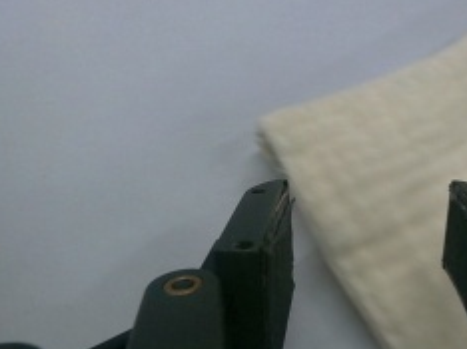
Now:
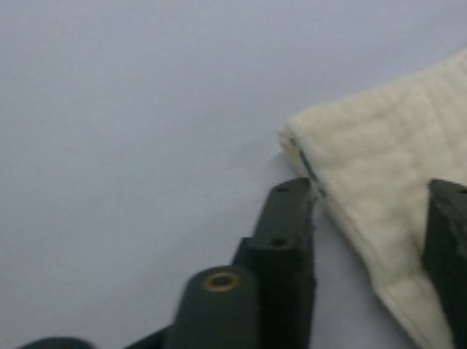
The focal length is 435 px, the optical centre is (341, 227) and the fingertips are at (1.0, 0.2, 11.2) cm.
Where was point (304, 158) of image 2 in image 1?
[272, 158]
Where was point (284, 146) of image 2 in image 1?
[261, 146]
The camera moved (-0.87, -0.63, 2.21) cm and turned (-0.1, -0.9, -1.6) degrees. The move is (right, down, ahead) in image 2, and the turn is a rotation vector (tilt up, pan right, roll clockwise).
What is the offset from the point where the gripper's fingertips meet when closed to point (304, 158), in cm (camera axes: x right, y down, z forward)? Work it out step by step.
In image 1: (272, 158)
Lens distortion: small
Corrected for the turn = (272, 158) rotated by (0.1, 0.9, 1.6) degrees = (281, 156)
Shift in x = 281 - 304 = -23 px
Pixels from centre = 281 - 341 = -60 px
Depth = (focal length * move right - pixels from centre * move ahead) / shift = (435 * (-0.87) - (-60) * 2.21) / (-23) = (-378.45 - (-132.6)) / (-23) = -245.85 / (-23) = 10.7 cm
Right of the camera = (x - centre x) * depth / focal length = (304 - 341) * 10.7 / 435 = -0.9 cm
Down from the camera = (y - centre y) * depth / focal length = (158 - 227) * 10.7 / 435 = -1.7 cm
Offset = (right, down, depth) - fingertips = (-0.9, -1.7, 10.7) - (1.0, 0.2, 11.2) = (-1.9, -1.9, -0.5) cm
If I closed now, would that point be between the fingertips? no
